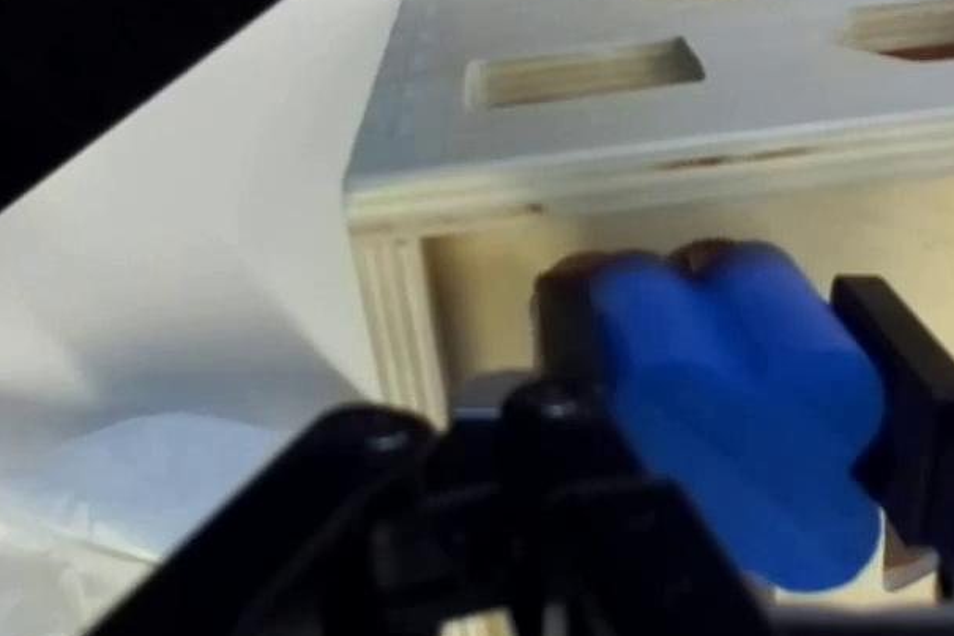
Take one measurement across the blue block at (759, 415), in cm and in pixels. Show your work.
Physical size: about 5.0 cm
Opposite edges: (636, 258), (871, 559)
Size in pixels = sqrt((871 - 636)^2 + (559 - 258)^2) = 382 px
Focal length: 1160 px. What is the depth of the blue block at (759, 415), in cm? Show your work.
Depth = focal length * physical size / size in pixels = 1160 * 5.0 / 382 = 15.2 cm
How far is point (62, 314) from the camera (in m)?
0.335
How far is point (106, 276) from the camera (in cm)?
33.1
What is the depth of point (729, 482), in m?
0.148
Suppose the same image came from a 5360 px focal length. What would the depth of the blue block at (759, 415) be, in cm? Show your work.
Depth = focal length * physical size / size in pixels = 5360 * 5.0 / 382 = 70.2 cm
